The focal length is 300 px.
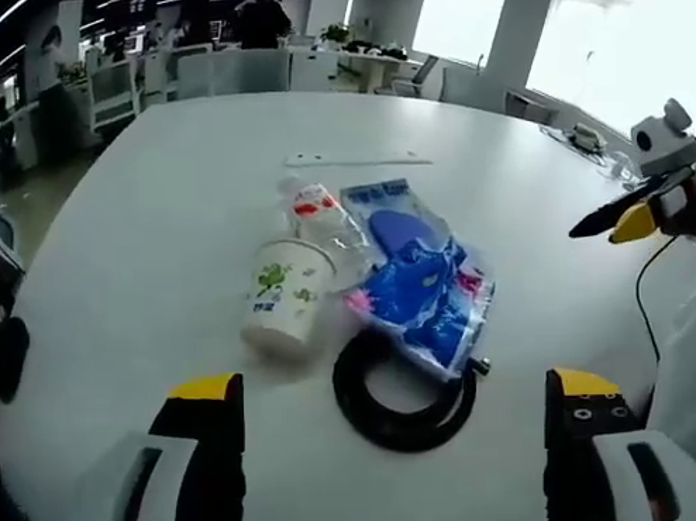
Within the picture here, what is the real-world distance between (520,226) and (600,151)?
4.535ft

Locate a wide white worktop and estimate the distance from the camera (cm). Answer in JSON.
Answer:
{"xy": [189, 192], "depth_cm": 39.3}

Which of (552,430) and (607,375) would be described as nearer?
(552,430)

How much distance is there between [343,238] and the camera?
282 millimetres

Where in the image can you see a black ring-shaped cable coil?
(403, 403)

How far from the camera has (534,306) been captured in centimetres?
29.5

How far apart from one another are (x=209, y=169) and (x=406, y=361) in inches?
16.62

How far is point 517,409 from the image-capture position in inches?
8.00

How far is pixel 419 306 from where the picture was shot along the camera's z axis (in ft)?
0.796

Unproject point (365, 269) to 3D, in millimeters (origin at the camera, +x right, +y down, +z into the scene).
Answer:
(18, 9, 300)

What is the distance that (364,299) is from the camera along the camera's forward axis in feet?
0.811

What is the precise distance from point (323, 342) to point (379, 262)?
0.105 meters

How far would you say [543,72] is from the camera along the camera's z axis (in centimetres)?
188.1

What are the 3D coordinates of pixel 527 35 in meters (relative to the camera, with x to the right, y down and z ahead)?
(1.626, -2.163, 1.843)

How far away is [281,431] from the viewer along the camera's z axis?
18.6 cm

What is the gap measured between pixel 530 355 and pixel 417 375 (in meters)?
0.123

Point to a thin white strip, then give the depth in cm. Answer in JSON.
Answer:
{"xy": [358, 159], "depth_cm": 52.2}

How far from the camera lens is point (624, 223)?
15.5 cm

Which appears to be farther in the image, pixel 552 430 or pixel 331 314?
pixel 331 314

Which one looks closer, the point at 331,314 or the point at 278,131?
the point at 331,314

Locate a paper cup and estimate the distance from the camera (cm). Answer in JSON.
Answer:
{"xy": [283, 297], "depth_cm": 21.0}

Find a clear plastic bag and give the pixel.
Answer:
(421,273)
